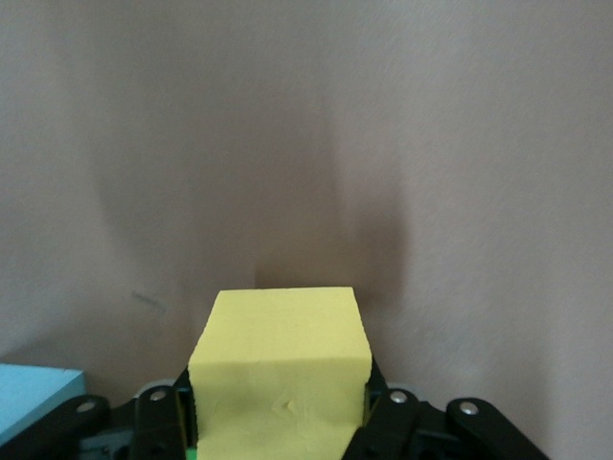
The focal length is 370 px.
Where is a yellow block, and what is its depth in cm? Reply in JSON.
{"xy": [280, 361], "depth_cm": 11.7}
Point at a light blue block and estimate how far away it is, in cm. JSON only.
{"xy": [33, 390], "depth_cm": 18.8}
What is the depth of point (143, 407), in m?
0.108
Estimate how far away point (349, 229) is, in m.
0.173
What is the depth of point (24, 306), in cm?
20.4
